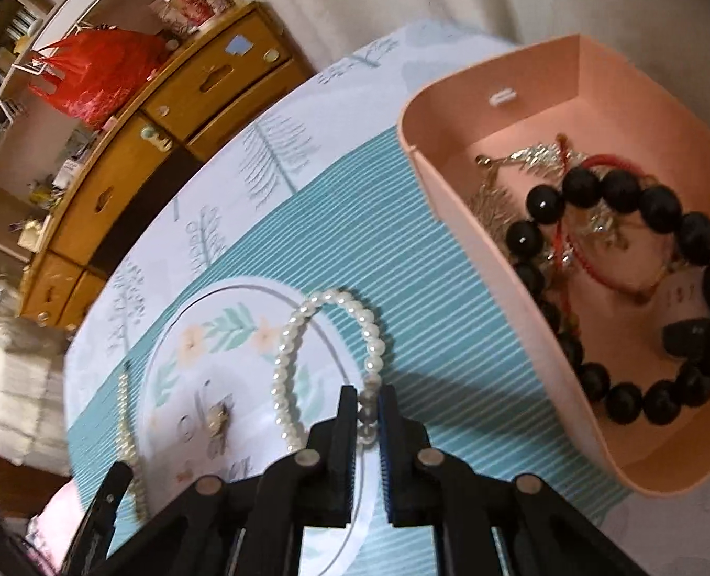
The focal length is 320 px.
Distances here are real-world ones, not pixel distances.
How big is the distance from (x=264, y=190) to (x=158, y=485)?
232mm

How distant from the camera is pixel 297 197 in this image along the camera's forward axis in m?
0.20

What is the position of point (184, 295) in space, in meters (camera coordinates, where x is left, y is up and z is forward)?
(0.128, -0.004, 0.217)

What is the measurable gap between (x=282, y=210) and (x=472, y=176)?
11.8 cm

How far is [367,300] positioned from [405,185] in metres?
0.07

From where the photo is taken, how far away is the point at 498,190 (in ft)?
0.45

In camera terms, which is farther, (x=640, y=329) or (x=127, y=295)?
(x=127, y=295)

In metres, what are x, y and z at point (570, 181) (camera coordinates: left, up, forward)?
(-0.073, 0.038, 0.087)

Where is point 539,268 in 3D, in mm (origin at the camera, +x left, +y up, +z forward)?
(-69, 8, 106)

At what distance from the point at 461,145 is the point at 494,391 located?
12.0 cm

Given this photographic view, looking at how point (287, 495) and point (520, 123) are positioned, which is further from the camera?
point (520, 123)

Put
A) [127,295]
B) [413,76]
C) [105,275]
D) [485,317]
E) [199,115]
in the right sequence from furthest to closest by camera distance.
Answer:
1. [105,275]
2. [199,115]
3. [127,295]
4. [413,76]
5. [485,317]

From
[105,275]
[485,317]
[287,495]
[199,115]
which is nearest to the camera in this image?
[287,495]

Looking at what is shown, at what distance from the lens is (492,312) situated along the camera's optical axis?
0.406 feet

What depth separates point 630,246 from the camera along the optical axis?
103 mm

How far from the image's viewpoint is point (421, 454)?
0.07 m

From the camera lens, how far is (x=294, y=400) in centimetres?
14.8

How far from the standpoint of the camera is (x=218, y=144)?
27.58 inches

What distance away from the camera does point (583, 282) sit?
10.7cm

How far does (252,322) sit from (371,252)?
0.08 metres

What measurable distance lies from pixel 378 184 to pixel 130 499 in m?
0.32

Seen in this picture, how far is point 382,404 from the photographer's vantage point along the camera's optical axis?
0.332ft

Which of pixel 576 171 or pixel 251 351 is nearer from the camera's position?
pixel 576 171
